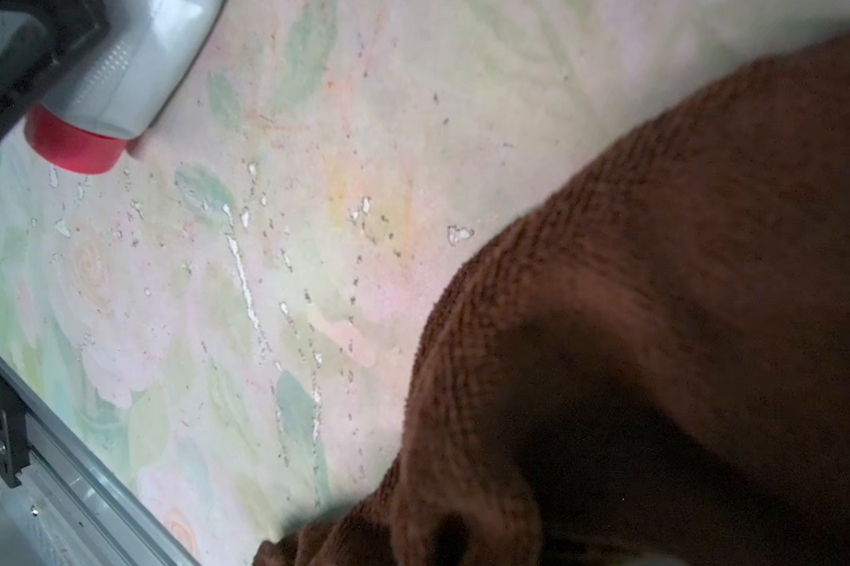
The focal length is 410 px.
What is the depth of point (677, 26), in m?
0.075
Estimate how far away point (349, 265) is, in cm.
12.1
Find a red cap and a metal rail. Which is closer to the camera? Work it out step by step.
Red cap: pixel (72, 147), depth ≈ 14.3 cm
Metal rail: pixel (65, 505), depth ≈ 27.9 cm
Depths: 14.3 < 27.9
Answer: red cap
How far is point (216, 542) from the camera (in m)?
0.186
